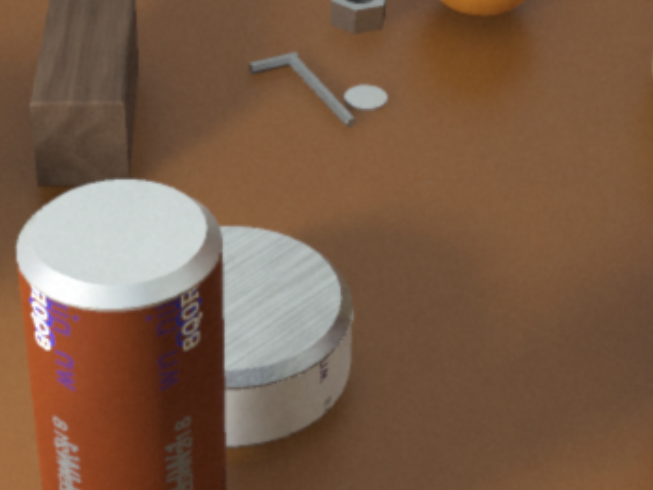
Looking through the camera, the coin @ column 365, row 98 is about 70 centimeters away.
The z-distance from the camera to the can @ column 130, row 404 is 40 centimeters.
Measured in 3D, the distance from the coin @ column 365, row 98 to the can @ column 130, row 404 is 32 centimeters.
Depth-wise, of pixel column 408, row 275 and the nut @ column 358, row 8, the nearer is pixel column 408, row 275.
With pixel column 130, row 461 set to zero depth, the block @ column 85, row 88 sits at 21 centimeters.
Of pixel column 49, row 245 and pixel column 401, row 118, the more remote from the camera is pixel column 401, row 118.
